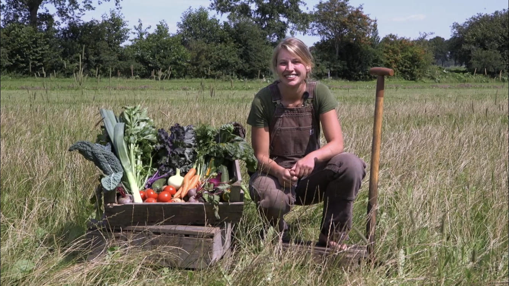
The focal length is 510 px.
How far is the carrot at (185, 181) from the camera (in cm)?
293.2
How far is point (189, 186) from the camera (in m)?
2.926
